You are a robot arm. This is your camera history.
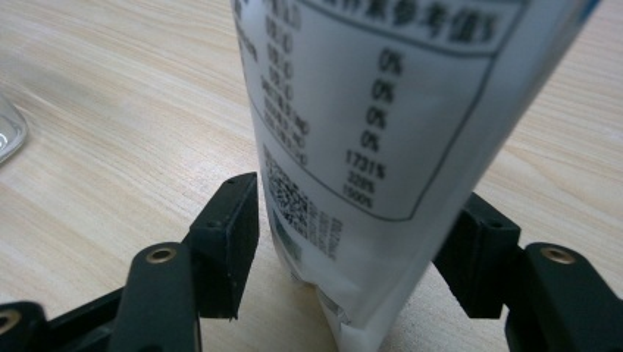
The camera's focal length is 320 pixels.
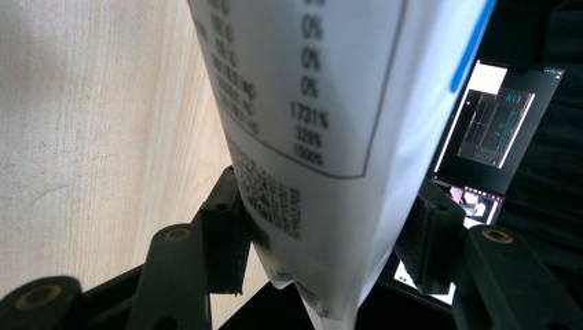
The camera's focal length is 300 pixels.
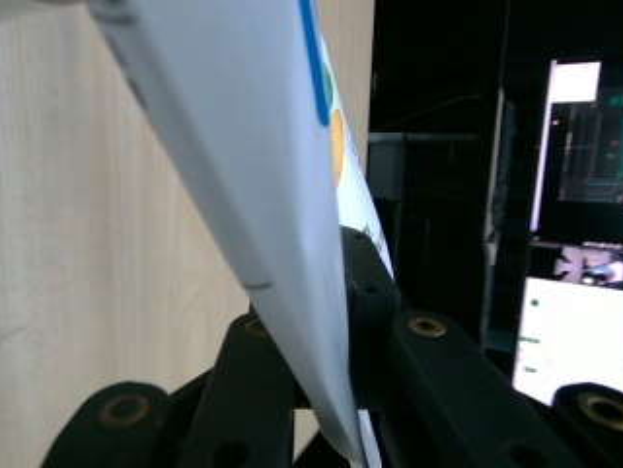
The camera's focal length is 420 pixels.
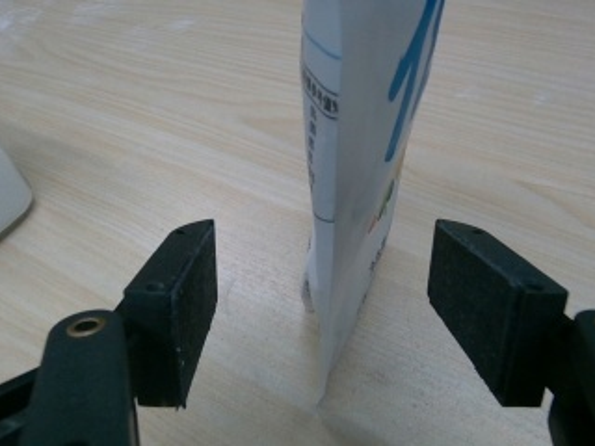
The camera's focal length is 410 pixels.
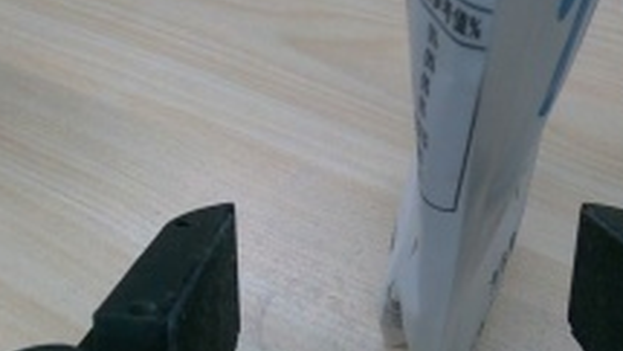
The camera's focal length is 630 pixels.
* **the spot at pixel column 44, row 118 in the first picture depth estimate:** 172 millimeters
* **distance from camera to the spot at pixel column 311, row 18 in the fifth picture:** 260 millimeters
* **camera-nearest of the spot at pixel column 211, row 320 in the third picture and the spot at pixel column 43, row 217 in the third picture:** the spot at pixel column 43, row 217 in the third picture
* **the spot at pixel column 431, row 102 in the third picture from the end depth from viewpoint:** 1604 millimeters
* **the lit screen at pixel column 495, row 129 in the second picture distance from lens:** 1331 millimeters
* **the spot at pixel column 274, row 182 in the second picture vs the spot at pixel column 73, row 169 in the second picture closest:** the spot at pixel column 274, row 182 in the second picture
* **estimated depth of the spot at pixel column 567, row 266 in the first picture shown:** 61 millimeters
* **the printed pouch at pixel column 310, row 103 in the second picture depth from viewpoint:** 45 millimeters
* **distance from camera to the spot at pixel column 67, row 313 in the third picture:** 191 millimeters
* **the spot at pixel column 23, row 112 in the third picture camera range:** 164 millimeters
